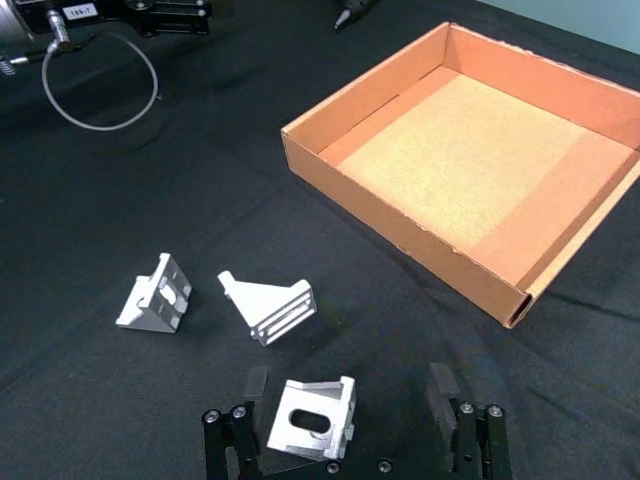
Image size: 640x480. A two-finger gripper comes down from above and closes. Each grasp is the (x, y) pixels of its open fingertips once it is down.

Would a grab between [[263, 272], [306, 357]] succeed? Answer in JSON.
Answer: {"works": true}

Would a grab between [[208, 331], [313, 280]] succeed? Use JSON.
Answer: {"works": true}

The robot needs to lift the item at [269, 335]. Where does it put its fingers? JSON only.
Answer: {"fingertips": [[243, 269], [294, 346]]}

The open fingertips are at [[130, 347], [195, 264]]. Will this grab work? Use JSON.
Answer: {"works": true}

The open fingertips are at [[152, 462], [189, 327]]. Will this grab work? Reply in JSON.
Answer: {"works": false, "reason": "slips"}

